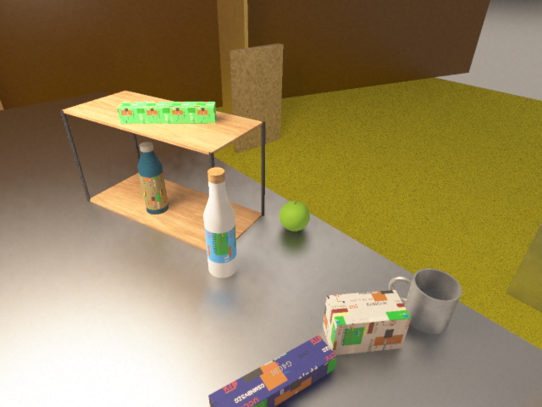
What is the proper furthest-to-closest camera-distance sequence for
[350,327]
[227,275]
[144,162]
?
[144,162] > [227,275] > [350,327]

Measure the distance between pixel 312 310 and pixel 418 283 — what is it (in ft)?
0.67

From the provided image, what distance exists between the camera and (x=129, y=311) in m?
0.68

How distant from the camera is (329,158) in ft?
9.17

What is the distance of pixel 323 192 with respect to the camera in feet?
7.81

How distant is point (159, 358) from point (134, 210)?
0.45 metres

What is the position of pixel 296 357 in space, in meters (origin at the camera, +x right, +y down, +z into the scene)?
(0.040, 0.237, 0.570)

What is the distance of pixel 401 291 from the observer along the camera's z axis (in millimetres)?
738

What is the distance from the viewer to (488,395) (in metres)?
0.56

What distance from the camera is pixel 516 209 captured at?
88.54 inches

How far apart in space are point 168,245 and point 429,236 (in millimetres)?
1602

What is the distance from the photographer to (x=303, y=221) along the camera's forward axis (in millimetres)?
862

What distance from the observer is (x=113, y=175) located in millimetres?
1116

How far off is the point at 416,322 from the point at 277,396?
0.29 meters

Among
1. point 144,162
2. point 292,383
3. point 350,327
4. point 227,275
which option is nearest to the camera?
point 292,383

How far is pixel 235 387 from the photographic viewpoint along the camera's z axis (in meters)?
0.53

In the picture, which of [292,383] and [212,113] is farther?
[212,113]

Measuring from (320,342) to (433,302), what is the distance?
0.20m

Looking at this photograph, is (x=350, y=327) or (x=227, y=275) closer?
(x=350, y=327)

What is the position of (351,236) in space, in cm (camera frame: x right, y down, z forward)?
(43.7, 17.6, 199.8)

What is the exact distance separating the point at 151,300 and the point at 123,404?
199 mm

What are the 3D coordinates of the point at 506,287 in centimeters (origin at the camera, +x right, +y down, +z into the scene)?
(107.6, 38.6, 169.4)
